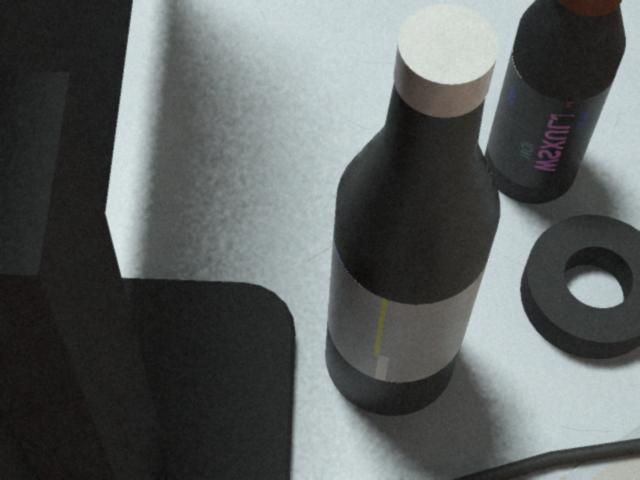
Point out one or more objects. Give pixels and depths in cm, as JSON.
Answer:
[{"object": "bottle", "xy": [415, 221], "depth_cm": 41.6}]

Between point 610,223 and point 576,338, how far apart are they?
0.06 m

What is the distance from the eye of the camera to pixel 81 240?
1.049ft

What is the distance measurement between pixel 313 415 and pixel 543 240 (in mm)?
136

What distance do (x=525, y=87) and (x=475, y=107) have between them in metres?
0.17

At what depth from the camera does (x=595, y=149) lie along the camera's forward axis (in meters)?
0.62

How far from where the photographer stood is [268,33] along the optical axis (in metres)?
0.66

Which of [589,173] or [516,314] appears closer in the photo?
[516,314]

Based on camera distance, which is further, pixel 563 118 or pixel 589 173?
pixel 589 173

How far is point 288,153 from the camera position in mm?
619

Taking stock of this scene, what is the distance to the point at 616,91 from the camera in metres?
0.64

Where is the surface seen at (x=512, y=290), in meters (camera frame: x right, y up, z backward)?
(0.092, -0.024, -0.585)

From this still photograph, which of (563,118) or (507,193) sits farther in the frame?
(507,193)

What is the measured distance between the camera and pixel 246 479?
0.53 meters

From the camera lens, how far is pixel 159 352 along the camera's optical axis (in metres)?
0.55

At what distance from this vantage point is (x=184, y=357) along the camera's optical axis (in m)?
0.55

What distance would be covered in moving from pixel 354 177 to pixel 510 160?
0.568 ft

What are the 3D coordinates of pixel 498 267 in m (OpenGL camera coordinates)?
(0.086, -0.013, -0.591)
